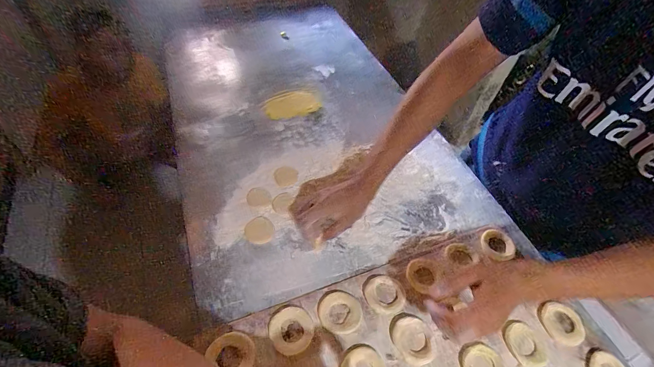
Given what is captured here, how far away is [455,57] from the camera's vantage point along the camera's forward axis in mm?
525

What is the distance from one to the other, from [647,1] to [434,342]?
545 mm

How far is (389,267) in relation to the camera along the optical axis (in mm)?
561

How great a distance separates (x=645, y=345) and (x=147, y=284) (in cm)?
200.1

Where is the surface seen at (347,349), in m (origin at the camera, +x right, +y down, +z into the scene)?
(0.032, 0.253, 0.469)

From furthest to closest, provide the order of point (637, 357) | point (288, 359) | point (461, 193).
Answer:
point (637, 357), point (461, 193), point (288, 359)

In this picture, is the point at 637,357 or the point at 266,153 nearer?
the point at 266,153

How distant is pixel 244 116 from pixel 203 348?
0.518 meters

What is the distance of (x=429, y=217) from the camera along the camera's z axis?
25.53 inches

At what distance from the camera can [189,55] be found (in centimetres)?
90.5

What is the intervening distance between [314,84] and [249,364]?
689 mm

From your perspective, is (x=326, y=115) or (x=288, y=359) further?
(x=326, y=115)

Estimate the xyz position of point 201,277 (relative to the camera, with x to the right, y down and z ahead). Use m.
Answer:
(-0.212, 0.159, 0.518)

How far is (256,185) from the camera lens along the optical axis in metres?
0.652

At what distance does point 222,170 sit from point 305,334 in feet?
1.258

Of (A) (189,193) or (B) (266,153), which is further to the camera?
(B) (266,153)

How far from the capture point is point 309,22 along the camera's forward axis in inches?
40.93

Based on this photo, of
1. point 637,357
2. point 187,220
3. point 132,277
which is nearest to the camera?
point 132,277

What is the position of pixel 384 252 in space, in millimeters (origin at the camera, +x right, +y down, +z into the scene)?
(109, 131, 581)

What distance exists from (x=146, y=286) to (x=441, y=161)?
65.3 centimetres

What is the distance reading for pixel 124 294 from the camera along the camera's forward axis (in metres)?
0.479

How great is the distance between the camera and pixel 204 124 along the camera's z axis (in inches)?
28.62

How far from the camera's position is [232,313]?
48.9 cm
